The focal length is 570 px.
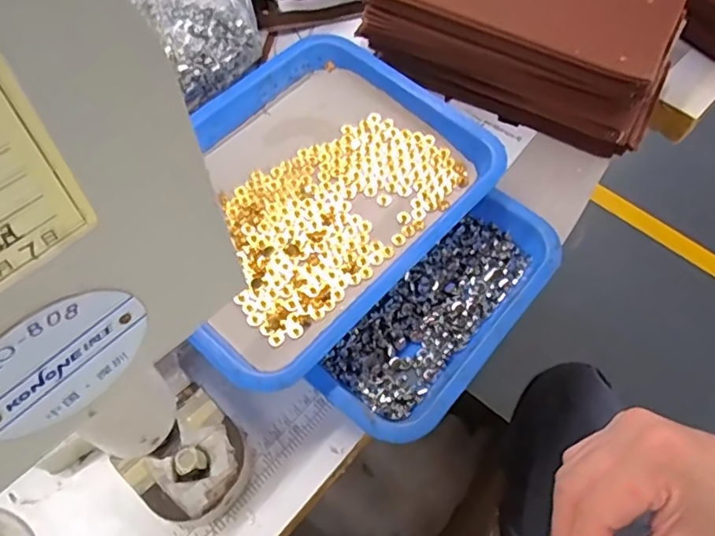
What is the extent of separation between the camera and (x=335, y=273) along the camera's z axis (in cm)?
42.8

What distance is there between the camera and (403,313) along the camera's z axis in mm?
439

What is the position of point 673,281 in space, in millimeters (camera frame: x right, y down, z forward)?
(695, 30, 1255)

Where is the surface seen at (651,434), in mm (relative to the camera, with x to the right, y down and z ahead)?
(139, 79, 269)

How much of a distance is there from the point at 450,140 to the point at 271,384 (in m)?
0.253

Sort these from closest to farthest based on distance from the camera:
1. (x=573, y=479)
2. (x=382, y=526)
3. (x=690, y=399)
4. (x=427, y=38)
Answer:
(x=573, y=479) < (x=427, y=38) < (x=382, y=526) < (x=690, y=399)

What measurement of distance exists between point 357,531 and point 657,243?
2.990 feet

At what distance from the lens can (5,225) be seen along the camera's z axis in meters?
0.116

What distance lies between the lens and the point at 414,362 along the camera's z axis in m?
0.424

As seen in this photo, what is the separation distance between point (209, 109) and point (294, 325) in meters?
0.205

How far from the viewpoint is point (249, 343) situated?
0.400 meters

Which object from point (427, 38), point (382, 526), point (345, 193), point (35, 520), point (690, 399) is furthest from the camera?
point (690, 399)

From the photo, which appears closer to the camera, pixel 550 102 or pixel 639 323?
pixel 550 102

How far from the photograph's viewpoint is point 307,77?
1.664 feet

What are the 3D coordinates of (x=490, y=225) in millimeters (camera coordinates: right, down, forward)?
(110, -35, 472)

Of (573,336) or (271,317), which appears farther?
(573,336)

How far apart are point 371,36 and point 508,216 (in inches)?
8.45

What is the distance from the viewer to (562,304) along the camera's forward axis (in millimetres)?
1320

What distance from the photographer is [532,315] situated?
1334 millimetres

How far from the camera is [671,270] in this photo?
4.129 ft

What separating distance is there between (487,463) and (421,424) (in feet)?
1.443

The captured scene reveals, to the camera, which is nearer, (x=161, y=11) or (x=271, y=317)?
(x=271, y=317)

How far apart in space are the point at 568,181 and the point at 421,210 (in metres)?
0.158
